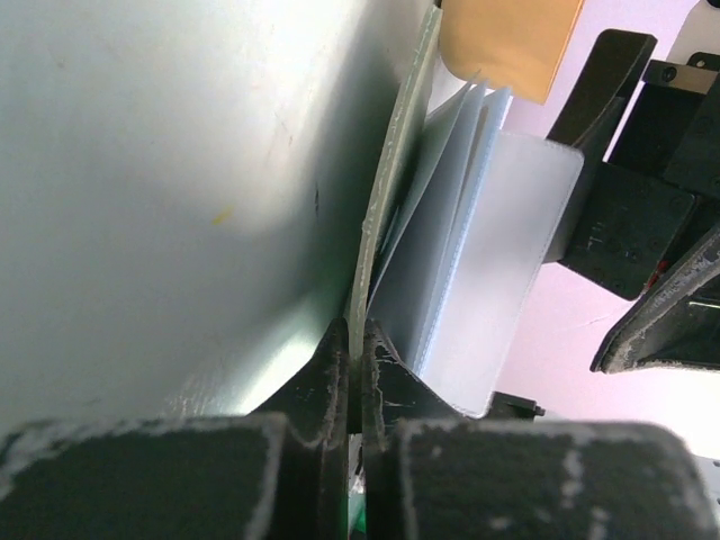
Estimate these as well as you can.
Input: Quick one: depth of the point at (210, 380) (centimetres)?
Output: 10.7 centimetres from the camera.
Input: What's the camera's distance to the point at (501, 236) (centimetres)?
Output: Somewhere near 15.7 centimetres.
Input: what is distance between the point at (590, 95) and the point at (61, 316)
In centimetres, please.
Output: I'd say 20.2 centimetres.
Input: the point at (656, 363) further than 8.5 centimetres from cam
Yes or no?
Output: yes
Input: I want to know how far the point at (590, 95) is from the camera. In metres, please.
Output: That's 0.194 metres.
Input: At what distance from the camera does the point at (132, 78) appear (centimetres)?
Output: About 5.7 centimetres from the camera.
